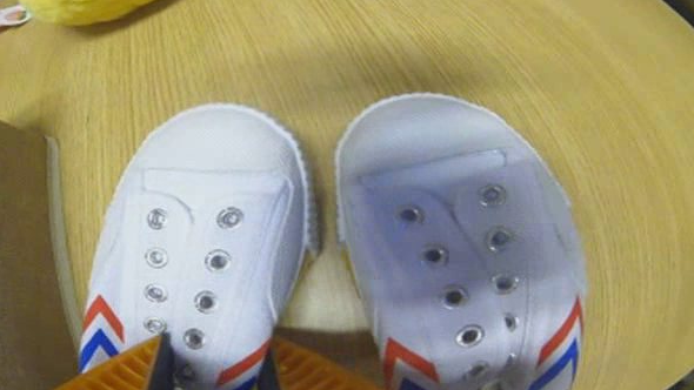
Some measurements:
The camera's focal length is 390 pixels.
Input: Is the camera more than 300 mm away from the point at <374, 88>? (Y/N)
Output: N
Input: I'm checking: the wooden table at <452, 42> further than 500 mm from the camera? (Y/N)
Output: N
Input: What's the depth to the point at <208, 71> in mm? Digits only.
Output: 209
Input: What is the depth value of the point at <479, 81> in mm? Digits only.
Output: 197
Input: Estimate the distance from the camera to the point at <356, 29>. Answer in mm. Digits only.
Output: 210
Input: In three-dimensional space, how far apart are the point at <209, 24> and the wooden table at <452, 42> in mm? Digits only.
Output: 153
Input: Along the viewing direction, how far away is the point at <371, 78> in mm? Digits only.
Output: 200
